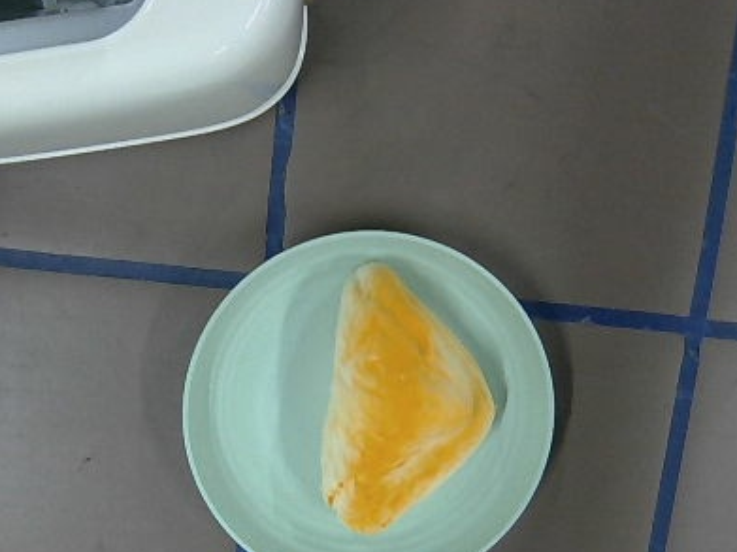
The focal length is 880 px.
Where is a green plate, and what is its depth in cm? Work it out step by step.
Location: (257, 385)
Endpoints: (183, 412), (553, 412)
Apparent size = 553 - 183 = 370 px
Physical size ~ 20.0 cm
Distance from the camera = focal length * physical size / apparent size = 880 * 20.0 / 370 = 47.6 cm
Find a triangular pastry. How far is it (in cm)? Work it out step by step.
Location: (413, 404)
Endpoints: (322, 449), (449, 330)
Apparent size = sqrt((449 - 322)**2 + (449 - 330)**2) = 174 px
Physical size ~ 9.1 cm
Distance from the camera = focal length * physical size / apparent size = 880 * 9.1 / 174 = 46.0 cm
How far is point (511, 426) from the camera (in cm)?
48.1
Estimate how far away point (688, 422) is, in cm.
49.4
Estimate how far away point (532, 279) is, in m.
0.482
